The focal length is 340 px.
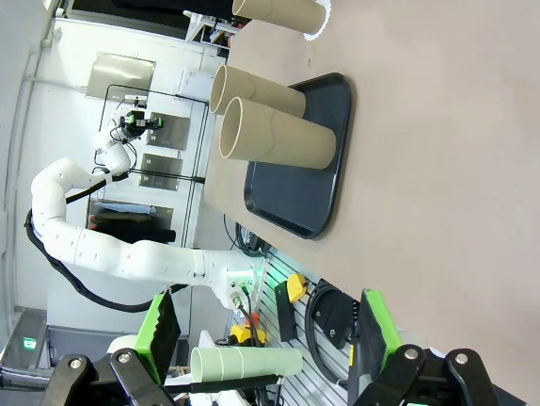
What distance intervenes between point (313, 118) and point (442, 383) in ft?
1.705

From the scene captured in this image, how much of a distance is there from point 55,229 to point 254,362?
63.3cm

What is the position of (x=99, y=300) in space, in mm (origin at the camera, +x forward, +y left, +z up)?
(862, 485, -276)

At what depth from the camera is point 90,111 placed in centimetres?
370.8

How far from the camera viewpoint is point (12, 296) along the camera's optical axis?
134.96 inches

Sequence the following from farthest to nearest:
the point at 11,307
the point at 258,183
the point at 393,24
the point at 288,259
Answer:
1. the point at 11,307
2. the point at 288,259
3. the point at 258,183
4. the point at 393,24

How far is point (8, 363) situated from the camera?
2.839 meters

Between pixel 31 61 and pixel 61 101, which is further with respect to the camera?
pixel 61 101

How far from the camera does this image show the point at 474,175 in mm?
288

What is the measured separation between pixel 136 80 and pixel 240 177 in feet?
12.231

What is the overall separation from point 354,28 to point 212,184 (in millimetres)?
702

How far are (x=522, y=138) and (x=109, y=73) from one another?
14.500ft

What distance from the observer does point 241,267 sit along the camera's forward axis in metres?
1.003

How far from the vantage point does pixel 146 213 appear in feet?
13.547

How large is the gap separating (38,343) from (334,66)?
185.99 inches

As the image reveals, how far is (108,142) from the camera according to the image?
111.1 cm

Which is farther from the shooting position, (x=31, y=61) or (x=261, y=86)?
(x=31, y=61)

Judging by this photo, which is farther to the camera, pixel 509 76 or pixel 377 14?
pixel 377 14

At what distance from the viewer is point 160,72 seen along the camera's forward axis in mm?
3992

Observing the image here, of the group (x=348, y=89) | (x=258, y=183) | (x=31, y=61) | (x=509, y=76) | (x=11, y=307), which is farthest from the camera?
(x=11, y=307)

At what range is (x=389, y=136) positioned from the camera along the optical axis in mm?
404

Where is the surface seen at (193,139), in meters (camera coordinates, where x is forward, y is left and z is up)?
(4.297, 0.989, 0.817)

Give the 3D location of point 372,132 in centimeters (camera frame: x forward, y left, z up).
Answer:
(43.4, -13.6, 9.3)
